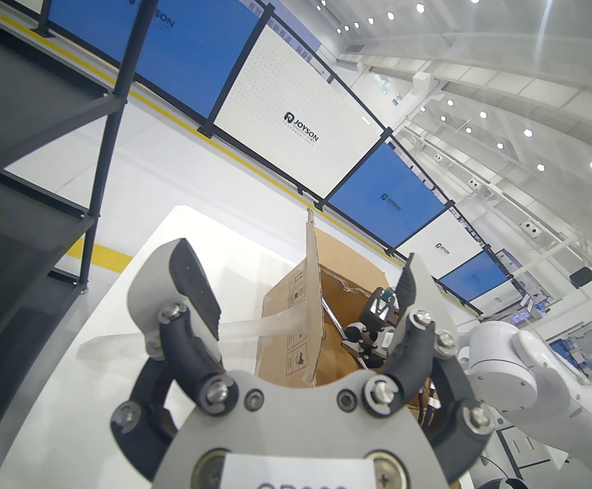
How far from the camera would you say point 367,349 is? Looks like 39.0 cm.
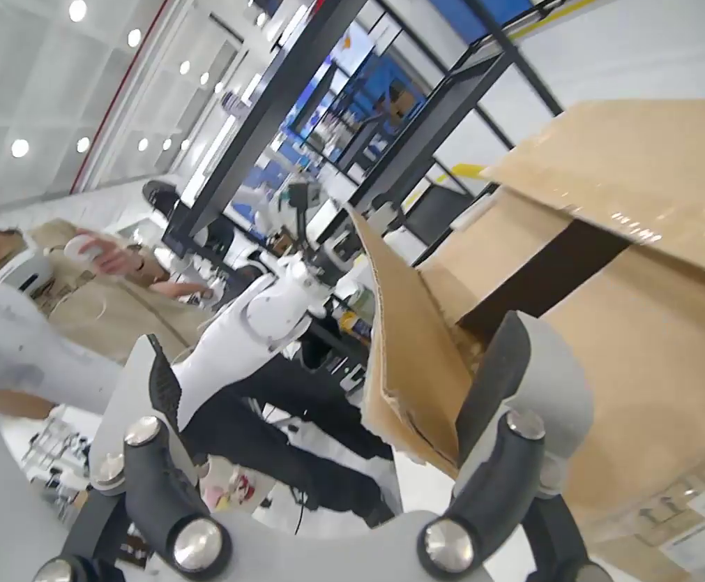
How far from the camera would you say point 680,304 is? Looks like 16.0 cm.
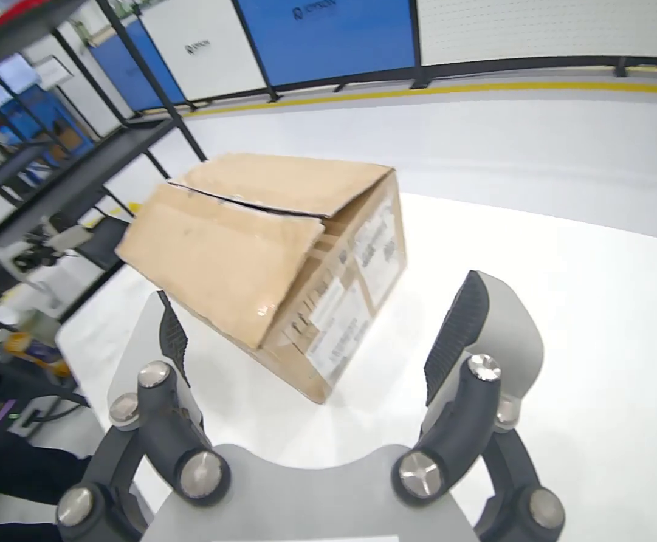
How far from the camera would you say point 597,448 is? Looks like 24.9 cm.
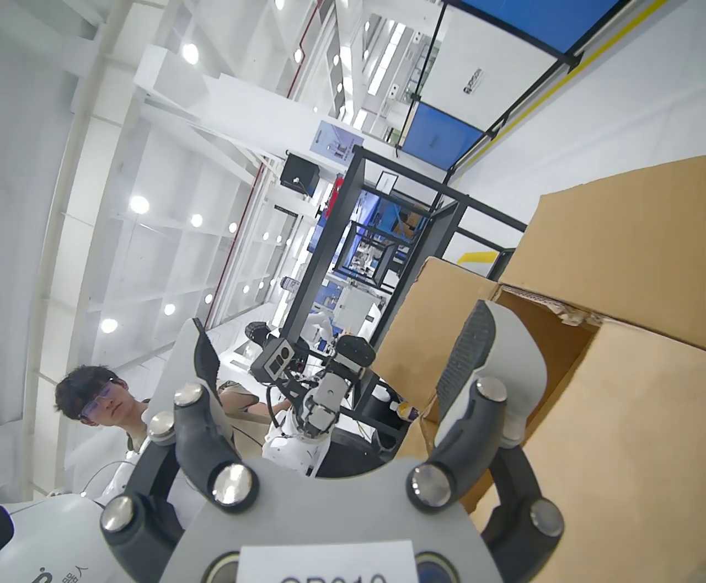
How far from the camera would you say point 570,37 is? Looks like 169.9 cm.
